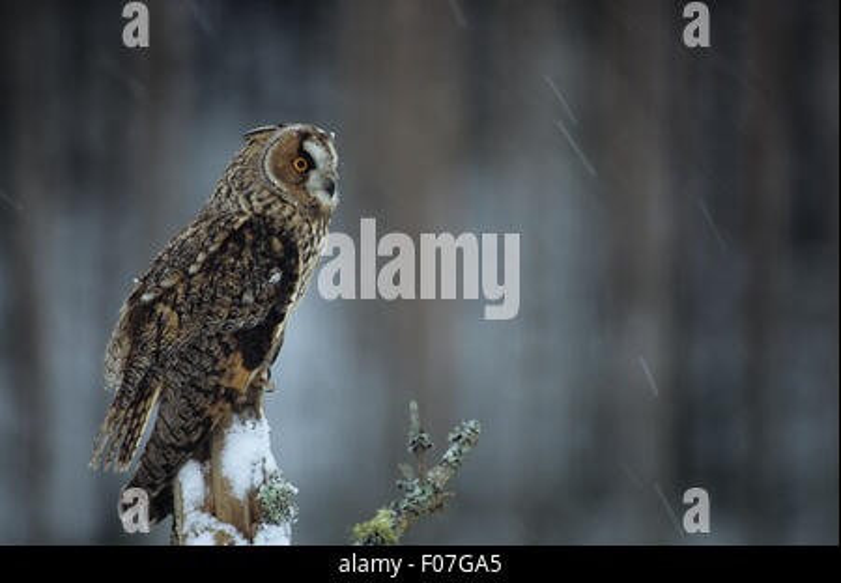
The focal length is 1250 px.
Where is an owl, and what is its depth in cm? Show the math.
Location: (217, 307)
Endpoints: (128, 486), (314, 127)
Size in the image = sqrt((314 - 128)^2 + (486 - 127)^2) = 404 px
Actual size: about 33.0 cm
Distance from the camera = focal length * actual size / size in the image = 1250 * 33.0 / 404 = 102.1 cm
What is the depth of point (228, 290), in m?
1.02
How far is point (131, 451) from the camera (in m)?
1.00
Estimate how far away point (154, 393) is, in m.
1.01
